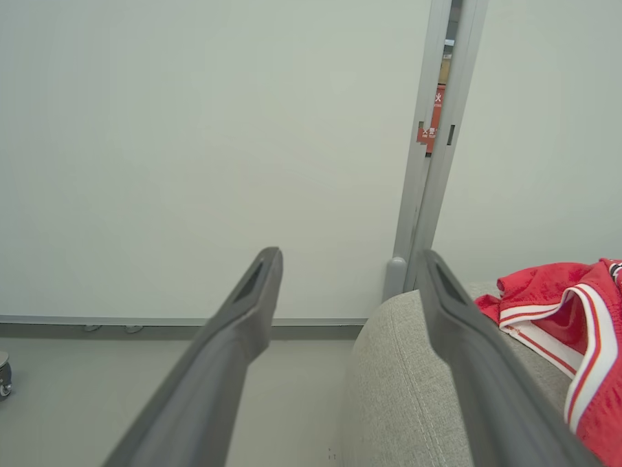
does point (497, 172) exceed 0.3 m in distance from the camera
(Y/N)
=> Y
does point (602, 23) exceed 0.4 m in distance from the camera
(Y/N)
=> Y
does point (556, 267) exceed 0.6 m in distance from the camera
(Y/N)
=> N
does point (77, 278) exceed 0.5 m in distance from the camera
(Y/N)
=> Y
